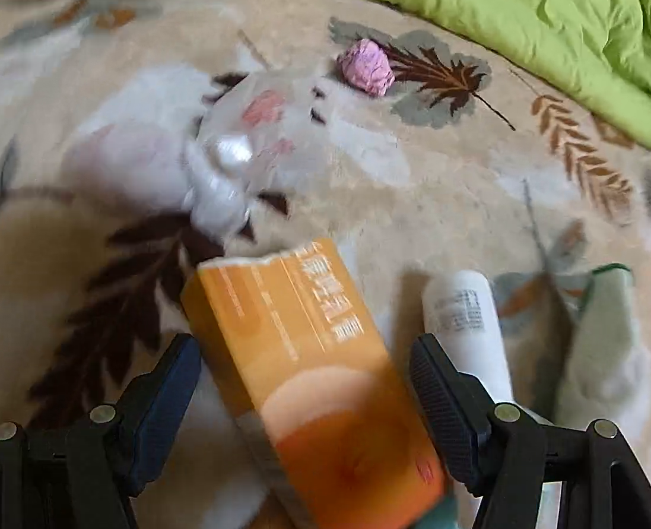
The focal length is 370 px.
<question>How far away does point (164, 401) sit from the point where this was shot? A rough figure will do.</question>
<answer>Around 3 in</answer>
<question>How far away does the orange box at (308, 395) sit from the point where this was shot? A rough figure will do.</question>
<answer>Around 4 in</answer>
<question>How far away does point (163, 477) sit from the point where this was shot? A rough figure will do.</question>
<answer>Around 4 in</answer>
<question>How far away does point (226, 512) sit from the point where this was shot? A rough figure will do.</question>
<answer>Around 4 in</answer>
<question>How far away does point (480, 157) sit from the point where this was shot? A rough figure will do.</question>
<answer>Around 8 in</answer>
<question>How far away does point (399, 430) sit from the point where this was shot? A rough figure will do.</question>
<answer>Around 4 in</answer>
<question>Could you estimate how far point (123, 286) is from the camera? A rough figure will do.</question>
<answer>Around 4 in</answer>
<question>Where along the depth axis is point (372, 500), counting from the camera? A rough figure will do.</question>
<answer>Around 4 in</answer>
